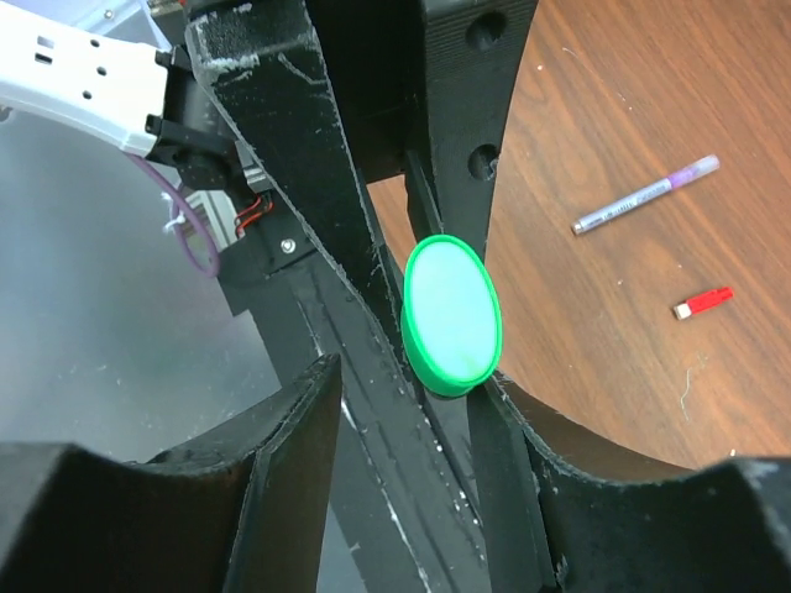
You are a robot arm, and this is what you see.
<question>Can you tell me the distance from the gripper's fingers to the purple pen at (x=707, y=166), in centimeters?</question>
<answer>~35.7 cm.</answer>
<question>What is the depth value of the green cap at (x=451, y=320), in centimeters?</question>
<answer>~11.1 cm.</answer>
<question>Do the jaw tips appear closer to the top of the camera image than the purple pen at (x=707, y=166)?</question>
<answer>No.</answer>
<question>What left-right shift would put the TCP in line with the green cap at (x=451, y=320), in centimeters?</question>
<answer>Right: 1.2 cm.</answer>
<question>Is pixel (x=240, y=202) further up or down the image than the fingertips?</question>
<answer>Up.</answer>
